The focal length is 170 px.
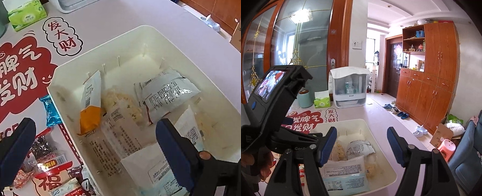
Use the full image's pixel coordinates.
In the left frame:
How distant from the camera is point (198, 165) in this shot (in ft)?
0.24

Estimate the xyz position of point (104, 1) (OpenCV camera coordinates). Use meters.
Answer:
(-0.049, -0.345, 0.525)

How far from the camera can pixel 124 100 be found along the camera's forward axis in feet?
0.94

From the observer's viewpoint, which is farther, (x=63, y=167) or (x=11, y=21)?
(x=11, y=21)

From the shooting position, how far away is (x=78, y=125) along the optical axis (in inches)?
12.03

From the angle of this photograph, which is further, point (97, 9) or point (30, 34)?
point (97, 9)

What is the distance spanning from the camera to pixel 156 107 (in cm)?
30.6

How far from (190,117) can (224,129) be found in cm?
10.4

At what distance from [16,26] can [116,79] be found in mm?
408

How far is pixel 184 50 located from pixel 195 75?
14.9 cm

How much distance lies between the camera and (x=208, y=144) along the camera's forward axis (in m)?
0.29

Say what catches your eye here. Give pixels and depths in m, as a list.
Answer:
- orange-and-white bar packet (91,100): 0.289 m
- cream plastic bin (151,33): 0.333 m
- green tissue box (26,17): 0.446 m

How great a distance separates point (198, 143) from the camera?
23.9 centimetres

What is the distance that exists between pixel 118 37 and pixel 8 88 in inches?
12.27

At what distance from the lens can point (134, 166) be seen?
0.20 metres

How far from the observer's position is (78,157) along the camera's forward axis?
0.967 ft

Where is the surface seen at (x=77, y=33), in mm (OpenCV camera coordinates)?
(-123, -189, 448)

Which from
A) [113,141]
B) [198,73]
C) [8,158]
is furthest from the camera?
[198,73]
